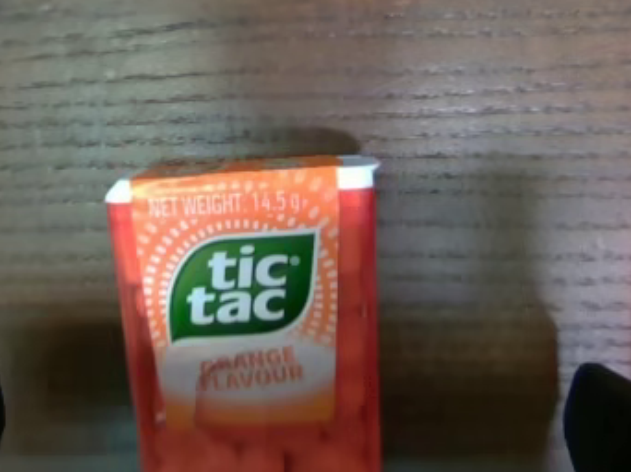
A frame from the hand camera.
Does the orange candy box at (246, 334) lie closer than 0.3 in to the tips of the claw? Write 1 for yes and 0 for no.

0

